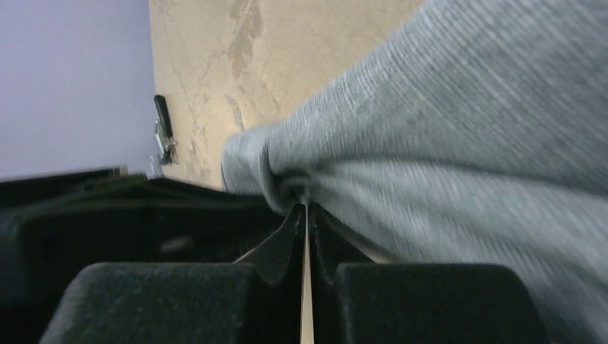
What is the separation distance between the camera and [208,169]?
0.326 meters

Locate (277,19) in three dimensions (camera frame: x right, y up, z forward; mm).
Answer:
(-18, 87, 171)

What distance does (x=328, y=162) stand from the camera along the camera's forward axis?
4.93 inches

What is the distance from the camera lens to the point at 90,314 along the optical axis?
31 millimetres

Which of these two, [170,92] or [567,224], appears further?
[170,92]

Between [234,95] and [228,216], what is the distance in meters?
0.127

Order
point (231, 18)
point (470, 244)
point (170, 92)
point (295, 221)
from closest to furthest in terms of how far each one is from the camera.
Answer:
point (470, 244)
point (295, 221)
point (231, 18)
point (170, 92)

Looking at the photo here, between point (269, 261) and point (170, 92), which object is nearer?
point (269, 261)

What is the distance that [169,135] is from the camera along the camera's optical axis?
0.431 metres

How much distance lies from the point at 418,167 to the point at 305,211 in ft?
0.187

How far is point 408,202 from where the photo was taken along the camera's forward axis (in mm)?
103

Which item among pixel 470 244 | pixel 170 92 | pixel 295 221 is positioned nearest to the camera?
pixel 470 244

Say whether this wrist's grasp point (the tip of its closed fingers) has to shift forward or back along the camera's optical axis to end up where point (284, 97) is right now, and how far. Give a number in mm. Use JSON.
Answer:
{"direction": "forward", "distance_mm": 30}

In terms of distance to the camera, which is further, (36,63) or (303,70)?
(36,63)

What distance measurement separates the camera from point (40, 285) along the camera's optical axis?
7.8 centimetres

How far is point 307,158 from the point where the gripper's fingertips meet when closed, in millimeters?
31

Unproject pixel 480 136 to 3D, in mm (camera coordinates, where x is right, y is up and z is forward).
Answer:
(46, 11, 84)

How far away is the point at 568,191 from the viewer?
72mm

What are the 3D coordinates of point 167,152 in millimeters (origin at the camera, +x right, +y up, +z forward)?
(-205, 36, 447)

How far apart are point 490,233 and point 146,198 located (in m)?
0.140

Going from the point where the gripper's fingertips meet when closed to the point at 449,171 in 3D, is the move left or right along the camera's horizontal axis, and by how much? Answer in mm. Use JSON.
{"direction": "right", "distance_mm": 43}

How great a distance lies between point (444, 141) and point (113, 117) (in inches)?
21.95

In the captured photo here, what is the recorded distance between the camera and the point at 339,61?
0.452 feet

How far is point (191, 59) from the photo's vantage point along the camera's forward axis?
0.996 ft

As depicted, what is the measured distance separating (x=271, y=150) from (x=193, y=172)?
10.65 inches

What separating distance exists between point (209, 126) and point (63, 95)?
31.4 cm

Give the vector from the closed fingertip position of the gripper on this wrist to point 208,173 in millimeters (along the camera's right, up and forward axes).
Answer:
(-106, 20, 179)
